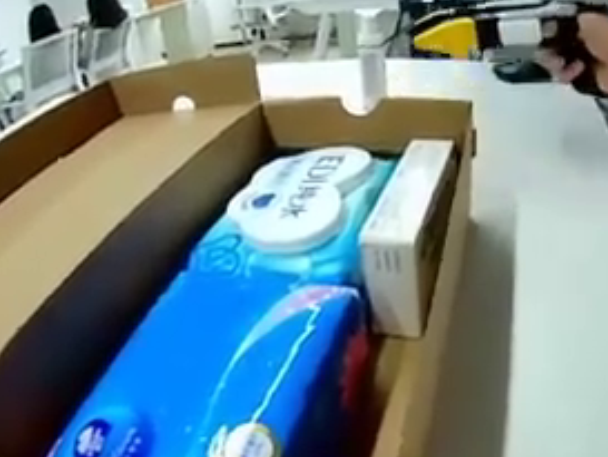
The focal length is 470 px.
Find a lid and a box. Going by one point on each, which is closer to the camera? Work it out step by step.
Lid: at (295, 219), depth ≈ 24.8 cm
Box: at (404, 230), depth ≈ 22.4 cm
Depths: 22.4 < 24.8
Answer: box
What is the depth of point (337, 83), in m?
0.660
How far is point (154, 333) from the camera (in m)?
0.194
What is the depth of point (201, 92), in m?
0.332
